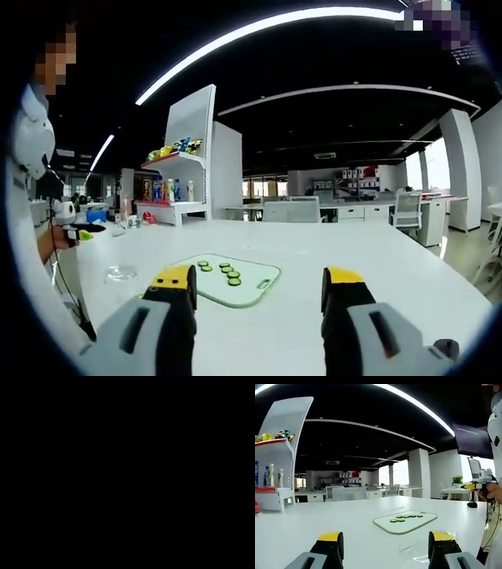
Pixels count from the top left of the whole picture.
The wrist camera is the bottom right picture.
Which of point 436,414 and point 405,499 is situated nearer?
point 405,499

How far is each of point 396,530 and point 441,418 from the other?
288.5 cm

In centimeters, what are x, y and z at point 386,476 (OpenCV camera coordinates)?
(48.6, -0.1, 606.7)

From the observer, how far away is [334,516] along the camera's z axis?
1.660 feet

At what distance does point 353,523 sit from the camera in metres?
0.416

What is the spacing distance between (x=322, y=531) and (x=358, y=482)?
569.7 centimetres

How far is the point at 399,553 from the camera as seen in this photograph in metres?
0.193

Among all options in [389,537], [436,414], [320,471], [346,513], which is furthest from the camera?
[320,471]

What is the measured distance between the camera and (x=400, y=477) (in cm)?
580.6

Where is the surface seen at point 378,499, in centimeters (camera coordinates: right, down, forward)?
(-0.7, 26.2, 114.1)

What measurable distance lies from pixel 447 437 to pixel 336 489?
4360 mm

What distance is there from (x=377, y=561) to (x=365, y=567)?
0.034m

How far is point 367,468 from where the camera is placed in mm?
6127

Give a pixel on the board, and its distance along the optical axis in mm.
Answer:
[387,524], 389 mm

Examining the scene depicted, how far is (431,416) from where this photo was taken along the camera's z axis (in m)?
1.967

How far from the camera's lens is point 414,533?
0.292 m

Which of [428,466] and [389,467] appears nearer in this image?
[428,466]

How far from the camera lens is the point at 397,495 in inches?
119.12

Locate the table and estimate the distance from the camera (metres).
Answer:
(324,520), 0.434 metres
